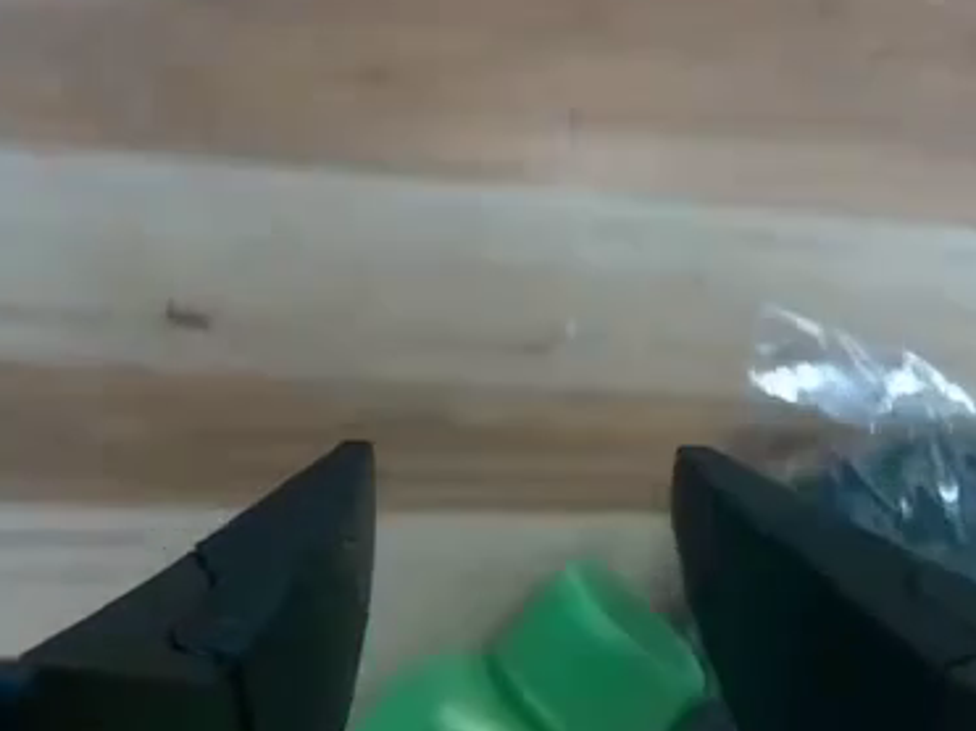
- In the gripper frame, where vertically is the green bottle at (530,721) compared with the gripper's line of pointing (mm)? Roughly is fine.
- 31 mm down
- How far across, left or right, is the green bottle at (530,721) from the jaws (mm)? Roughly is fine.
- 1 mm to the right
